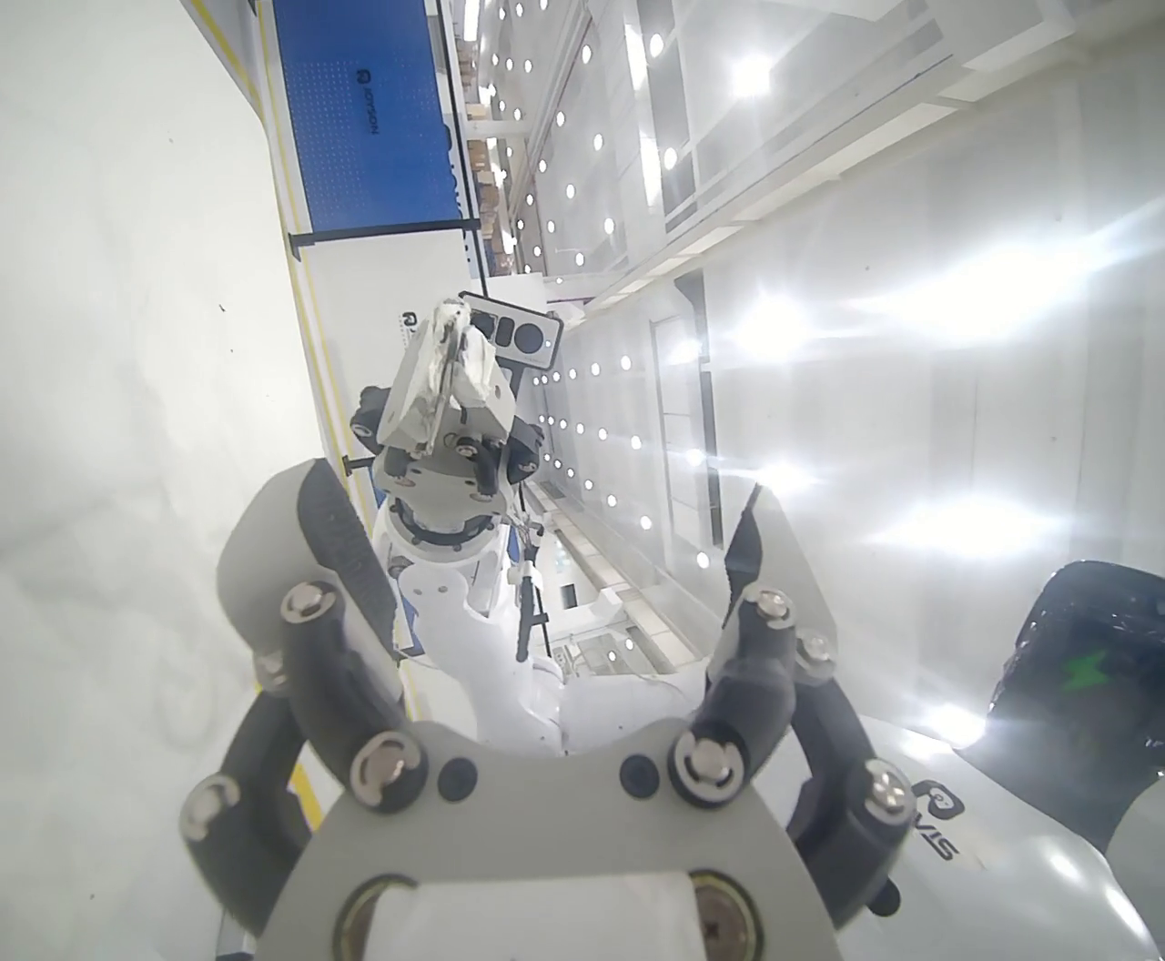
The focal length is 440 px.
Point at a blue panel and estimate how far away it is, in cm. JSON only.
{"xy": [363, 107], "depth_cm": 246.8}
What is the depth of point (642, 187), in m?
4.974
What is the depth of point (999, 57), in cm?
280.9
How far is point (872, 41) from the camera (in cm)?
315.0
